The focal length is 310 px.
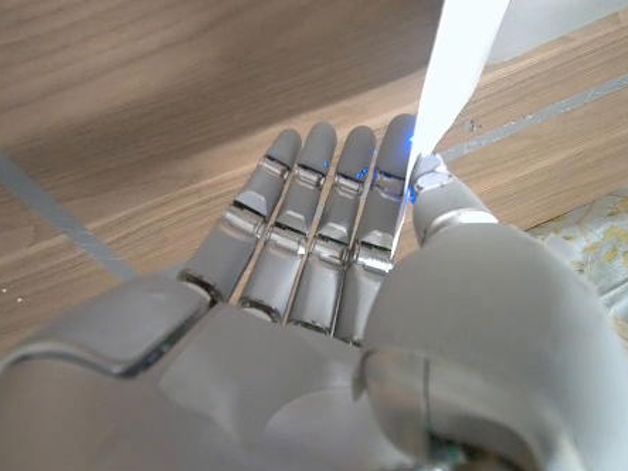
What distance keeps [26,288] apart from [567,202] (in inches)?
31.87

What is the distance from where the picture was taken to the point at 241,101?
0.878 feet

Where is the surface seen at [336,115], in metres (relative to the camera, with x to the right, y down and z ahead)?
(0.022, -0.104, 0.304)

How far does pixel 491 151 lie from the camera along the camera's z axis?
1.340 ft

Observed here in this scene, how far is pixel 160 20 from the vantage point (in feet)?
0.715

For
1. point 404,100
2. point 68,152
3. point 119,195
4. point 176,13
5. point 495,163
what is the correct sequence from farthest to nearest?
point 495,163
point 404,100
point 119,195
point 68,152
point 176,13

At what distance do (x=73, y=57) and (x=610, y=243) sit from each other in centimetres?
73.9

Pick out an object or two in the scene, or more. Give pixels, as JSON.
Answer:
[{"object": "liner", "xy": [458, 60]}]

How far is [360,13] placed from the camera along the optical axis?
0.826 ft

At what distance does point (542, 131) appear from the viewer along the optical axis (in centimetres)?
41.4

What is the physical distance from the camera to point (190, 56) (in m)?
0.236

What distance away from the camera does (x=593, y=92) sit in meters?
0.398

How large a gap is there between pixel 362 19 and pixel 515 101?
22.5 centimetres

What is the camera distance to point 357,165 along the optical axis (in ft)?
0.428

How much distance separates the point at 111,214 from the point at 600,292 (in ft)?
2.213

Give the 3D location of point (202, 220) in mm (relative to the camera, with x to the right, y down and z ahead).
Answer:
(-115, -13, 335)

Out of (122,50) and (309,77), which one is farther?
(309,77)

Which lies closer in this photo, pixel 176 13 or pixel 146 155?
pixel 176 13
